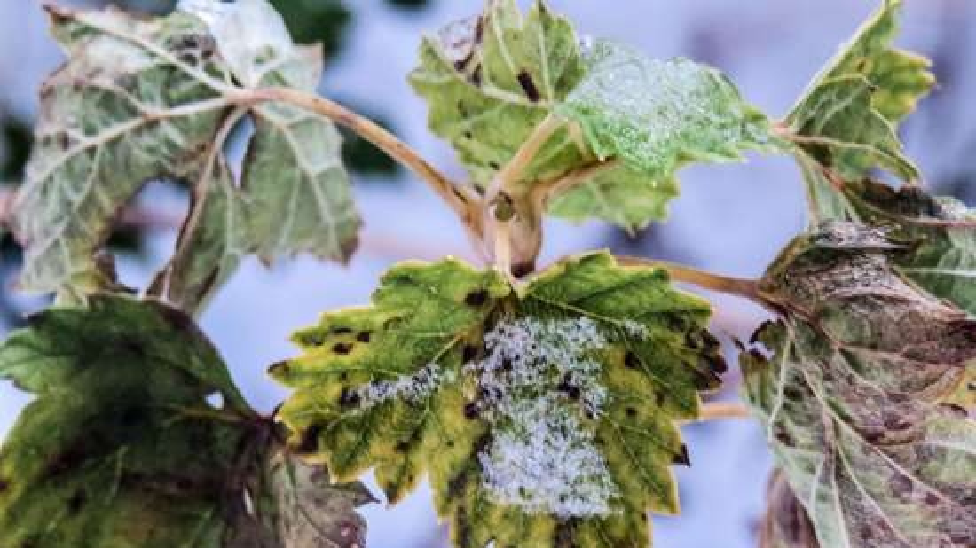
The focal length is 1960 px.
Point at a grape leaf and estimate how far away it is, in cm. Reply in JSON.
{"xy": [661, 112], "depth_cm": 19.6}
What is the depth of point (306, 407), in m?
0.21
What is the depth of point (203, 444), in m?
0.22
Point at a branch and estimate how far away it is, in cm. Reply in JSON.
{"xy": [384, 144], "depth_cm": 22.9}
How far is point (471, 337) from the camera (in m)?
0.21
